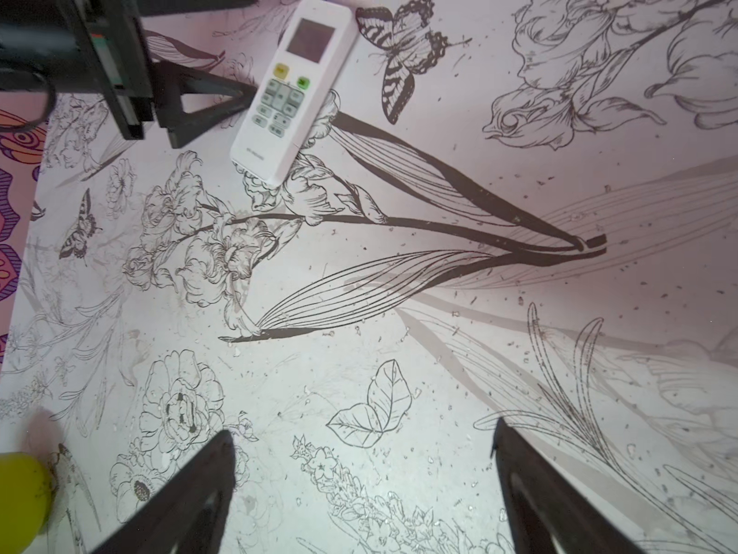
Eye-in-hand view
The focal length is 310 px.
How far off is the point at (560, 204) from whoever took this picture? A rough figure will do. Roughly 7 in
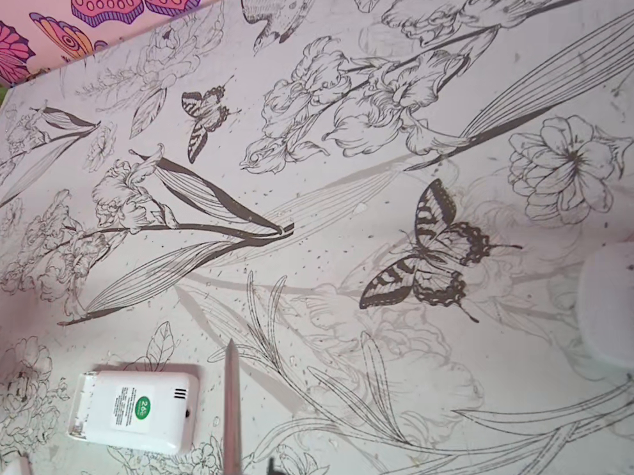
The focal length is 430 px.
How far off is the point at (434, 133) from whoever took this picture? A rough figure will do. Roughly 13 in
